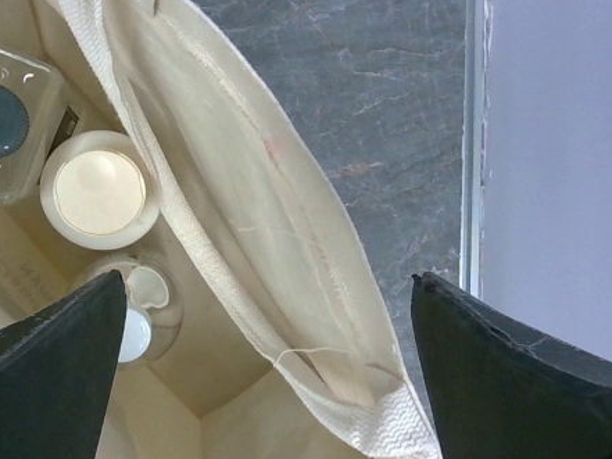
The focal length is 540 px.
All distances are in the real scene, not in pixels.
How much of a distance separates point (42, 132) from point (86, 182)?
33 mm

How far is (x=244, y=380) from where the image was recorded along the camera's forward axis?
1.443 feet

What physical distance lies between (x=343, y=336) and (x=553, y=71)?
370 mm

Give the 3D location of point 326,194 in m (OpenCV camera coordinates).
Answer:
(0.006, -0.011, 0.168)

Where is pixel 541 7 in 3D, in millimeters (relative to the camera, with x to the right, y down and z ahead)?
(205, -194, 481)

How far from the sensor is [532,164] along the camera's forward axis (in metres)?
0.500

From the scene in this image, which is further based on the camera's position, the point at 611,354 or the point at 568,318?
the point at 568,318

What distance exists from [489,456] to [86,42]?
181 mm

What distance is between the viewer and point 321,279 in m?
0.209

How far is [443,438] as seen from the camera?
12.5 centimetres

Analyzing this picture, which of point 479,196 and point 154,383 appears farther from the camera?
point 479,196

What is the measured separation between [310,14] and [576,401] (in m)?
0.442

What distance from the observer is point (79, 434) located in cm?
11.1

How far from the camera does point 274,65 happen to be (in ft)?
1.495

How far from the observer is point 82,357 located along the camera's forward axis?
0.370ft

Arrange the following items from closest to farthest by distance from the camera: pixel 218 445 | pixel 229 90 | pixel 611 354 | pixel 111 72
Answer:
pixel 229 90 < pixel 111 72 < pixel 218 445 < pixel 611 354

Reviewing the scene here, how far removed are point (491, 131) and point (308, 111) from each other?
19.1 cm

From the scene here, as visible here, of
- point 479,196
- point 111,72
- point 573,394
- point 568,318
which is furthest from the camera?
point 479,196

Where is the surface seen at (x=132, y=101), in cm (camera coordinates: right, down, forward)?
(-8.0, -5.9, 24.4)

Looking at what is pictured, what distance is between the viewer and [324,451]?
0.303 metres

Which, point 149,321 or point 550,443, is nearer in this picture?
point 550,443

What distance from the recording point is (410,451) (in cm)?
17.5

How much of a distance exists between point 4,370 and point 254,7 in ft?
1.380
